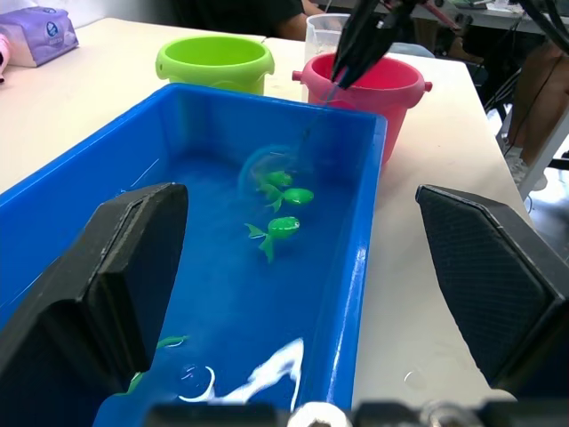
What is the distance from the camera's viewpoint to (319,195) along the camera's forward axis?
0.296 meters

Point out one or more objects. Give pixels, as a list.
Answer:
- clear cup (322, 30)

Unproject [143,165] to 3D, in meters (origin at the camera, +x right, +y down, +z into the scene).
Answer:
(-0.117, -0.041, 0.293)

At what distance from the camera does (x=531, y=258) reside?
60 millimetres

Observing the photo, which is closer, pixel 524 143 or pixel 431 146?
pixel 431 146

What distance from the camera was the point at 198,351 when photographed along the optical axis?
0.623ft

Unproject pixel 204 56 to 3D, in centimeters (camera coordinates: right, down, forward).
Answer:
(-8.6, -17.3, 38.4)

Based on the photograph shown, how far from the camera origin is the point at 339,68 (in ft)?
0.903

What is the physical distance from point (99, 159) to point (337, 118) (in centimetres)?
17.5

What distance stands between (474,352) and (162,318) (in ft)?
0.219

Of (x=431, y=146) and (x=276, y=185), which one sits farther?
(x=431, y=146)

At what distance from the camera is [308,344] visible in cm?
19.5

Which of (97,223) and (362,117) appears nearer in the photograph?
(97,223)

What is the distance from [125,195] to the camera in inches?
3.03

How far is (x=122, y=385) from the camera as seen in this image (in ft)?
0.214

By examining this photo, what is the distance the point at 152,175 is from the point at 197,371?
0.595ft

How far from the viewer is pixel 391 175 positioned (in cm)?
35.2

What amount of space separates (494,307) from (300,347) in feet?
0.468
